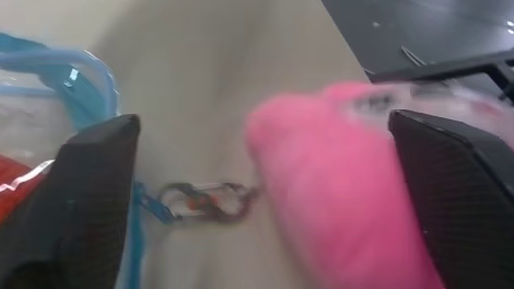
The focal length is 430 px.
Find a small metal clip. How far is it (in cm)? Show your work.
Pixel: (225, 201)
Endpoints: (162, 203), (252, 203)
Apparent size = 252 - 162 = 90 px
Actual size: about 3.0 cm
Depth = focal length * actual size / apparent size = 430 * 3.0 / 90 = 14.3 cm
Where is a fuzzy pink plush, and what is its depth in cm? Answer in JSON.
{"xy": [320, 147], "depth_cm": 11.1}
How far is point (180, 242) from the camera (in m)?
0.136
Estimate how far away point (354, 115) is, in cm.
11.6
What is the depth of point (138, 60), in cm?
19.0
